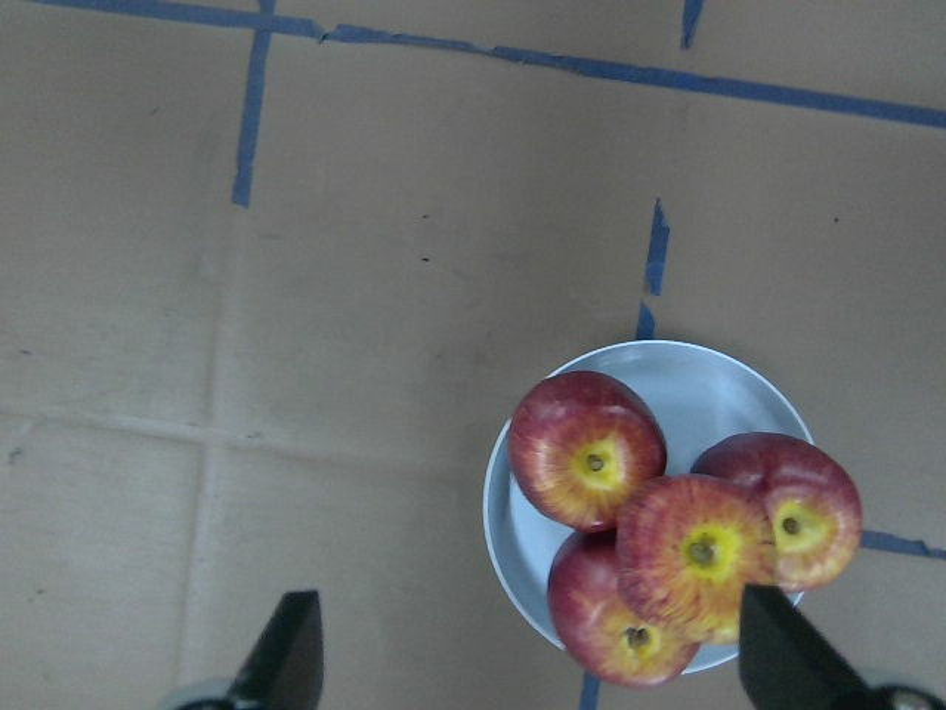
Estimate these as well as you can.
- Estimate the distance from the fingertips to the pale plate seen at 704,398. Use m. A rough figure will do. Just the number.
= 0.25
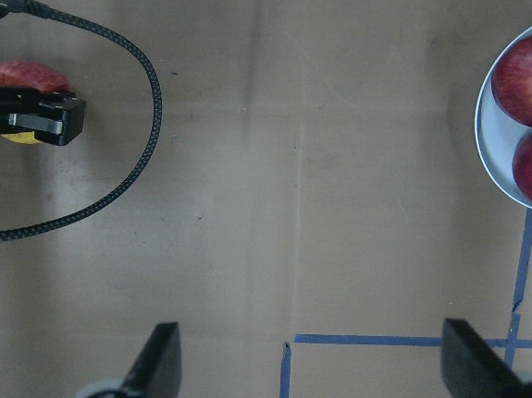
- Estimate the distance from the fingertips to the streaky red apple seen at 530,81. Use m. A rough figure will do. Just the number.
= 0.28
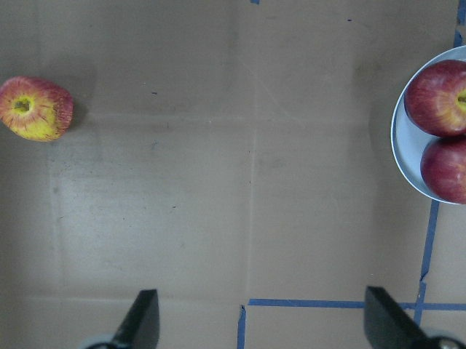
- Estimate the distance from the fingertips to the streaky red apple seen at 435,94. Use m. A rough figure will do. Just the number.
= 0.28
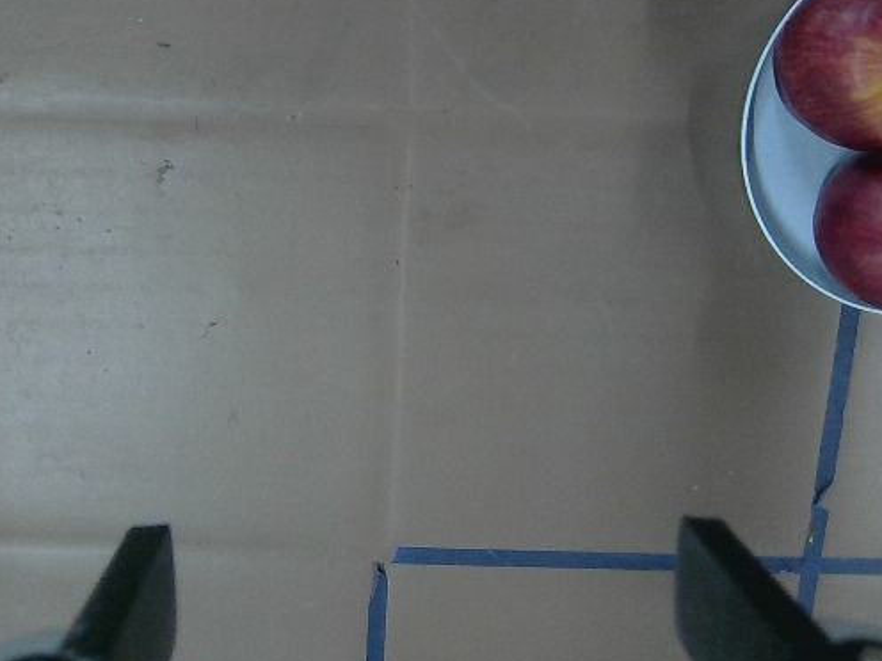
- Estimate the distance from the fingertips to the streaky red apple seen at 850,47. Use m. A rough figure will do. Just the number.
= 0.28
